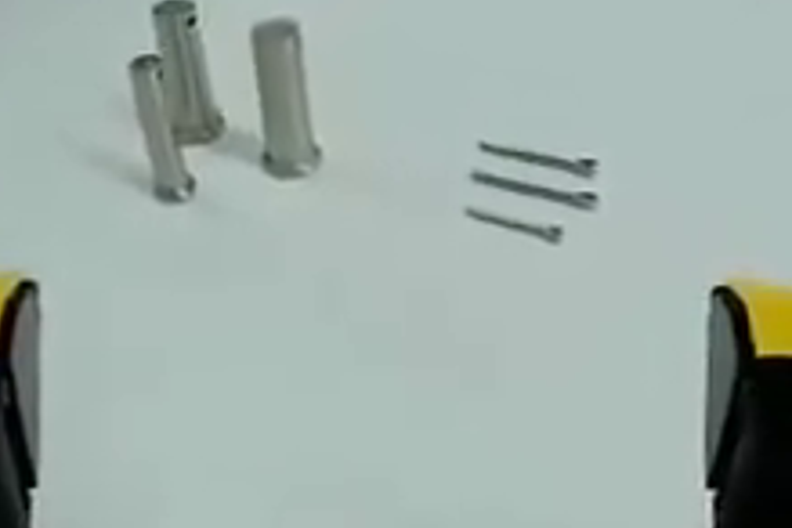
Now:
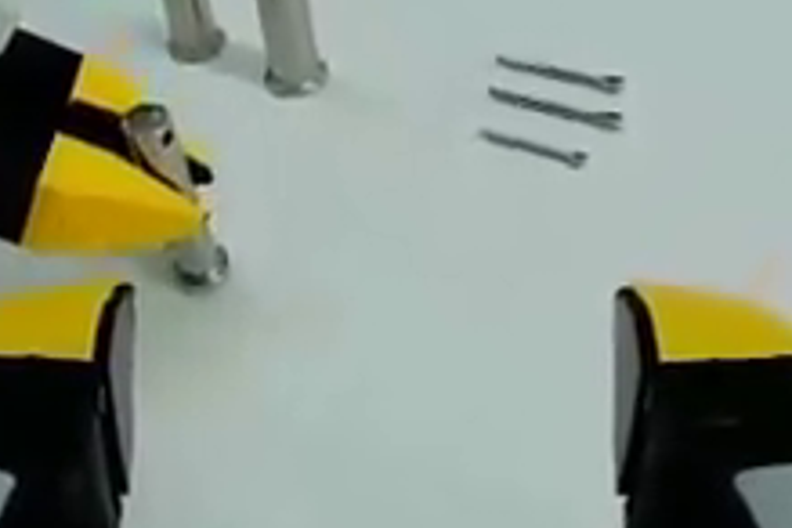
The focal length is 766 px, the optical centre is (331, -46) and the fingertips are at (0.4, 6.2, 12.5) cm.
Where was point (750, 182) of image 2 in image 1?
[716, 252]
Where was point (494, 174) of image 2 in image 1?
[479, 249]
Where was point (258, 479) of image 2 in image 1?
out of view
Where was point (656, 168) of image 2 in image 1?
[630, 240]
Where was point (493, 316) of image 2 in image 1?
[481, 377]
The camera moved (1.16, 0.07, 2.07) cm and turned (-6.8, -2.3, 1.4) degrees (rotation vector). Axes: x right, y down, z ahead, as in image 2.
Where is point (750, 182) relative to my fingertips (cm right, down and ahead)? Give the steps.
Match in image 1: (716, 252)
Lens distortion: too large to triangulate
Estimated depth: about 21.8 cm
Right of the camera: about 13.8 cm
Down from the camera: about 7.6 cm
From the fingertips = (right, down, depth) - fingertips = (13.8, 7.6, 21.8) - (0.4, 6.2, 12.5) = (13.4, 1.4, 9.3) cm
Would closing now pinch that exact spot? no
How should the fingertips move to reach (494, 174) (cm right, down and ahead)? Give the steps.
Match in image 1: (479, 249)
Lens distortion: too large to triangulate
Estimated depth: about 24.4 cm
Right of the camera: about 5.4 cm
Down from the camera: about 7.3 cm
From the fingertips = (right, down, depth) - fingertips = (5.4, 7.3, 24.4) - (0.4, 6.2, 12.5) = (5.0, 1.1, 11.9) cm
Would closing now pinch that exact spot? no
